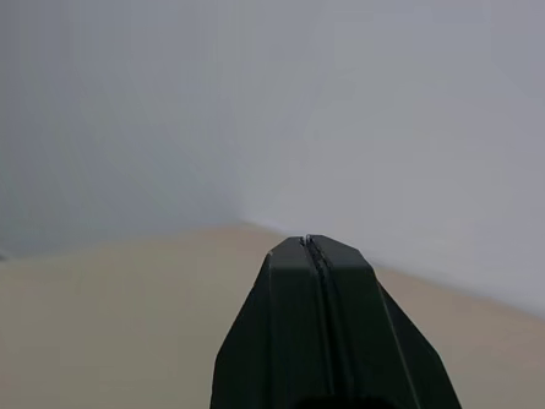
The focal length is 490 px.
farther from lens, the point at (221, 360) or the point at (266, 225) = The point at (266, 225)
the point at (393, 330) distance to camera = 0.07 metres
d(the point at (266, 225), the point at (236, 333)) = 0.76 metres
the point at (369, 337) camera depth = 0.07 metres
depth reading for the point at (336, 325) = 0.07 metres
the point at (301, 353) distance from lens = 0.06 metres
est. distance the point at (301, 353) to the point at (369, 337) = 0.01 metres
